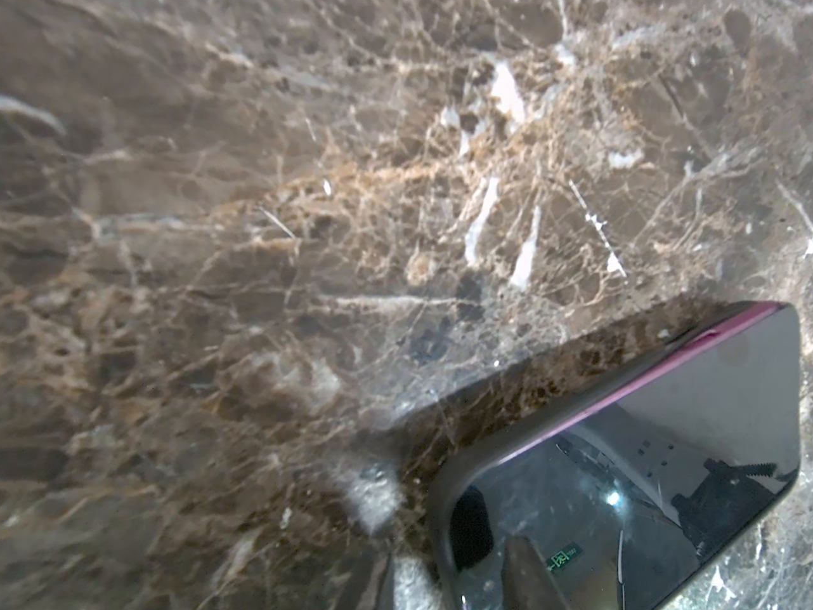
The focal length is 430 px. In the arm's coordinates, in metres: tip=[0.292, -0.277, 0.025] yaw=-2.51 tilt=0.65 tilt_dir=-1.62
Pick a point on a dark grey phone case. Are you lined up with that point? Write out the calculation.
Dark grey phone case: pixel (448, 489)
Spot straight below the gripper: (435, 559)
Gap right in the image ≈ 0.003 m
Gap up in the image ≈ 0.015 m
Image right, in the arm's axes = (cos(yaw), sin(yaw)) = (cos(-2.51), sin(-2.51)) = (-0.807, -0.590)
Image up, in the arm's axes = (-sin(yaw), cos(yaw)) = (0.590, -0.807)
Move = gap right × image right + gap up × image up = 0.003 × (-0.807, -0.590) + 0.015 × (0.590, -0.807) = (0.006, -0.014) m
Goal = tip + move = (0.292, -0.277) + (0.006, -0.014) = (0.298, -0.291) m
Distance to move = √(0.006² + (-0.014)²) = 0.015 m
Lined up (within 0.02 m)? 0.015 < 0.02, so yes
